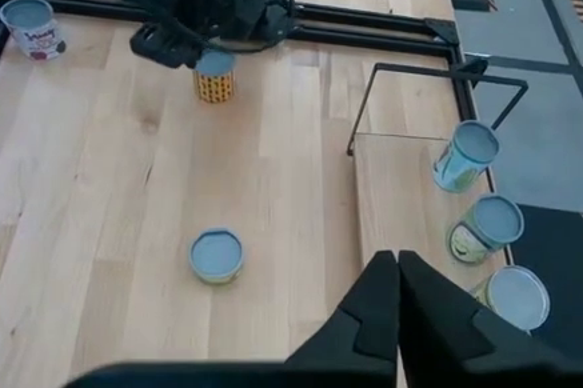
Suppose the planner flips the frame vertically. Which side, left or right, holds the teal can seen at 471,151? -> Right
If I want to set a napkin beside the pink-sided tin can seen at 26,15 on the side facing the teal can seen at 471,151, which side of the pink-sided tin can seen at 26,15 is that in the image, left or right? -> Right
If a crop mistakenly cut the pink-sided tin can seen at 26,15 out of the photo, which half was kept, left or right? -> Right
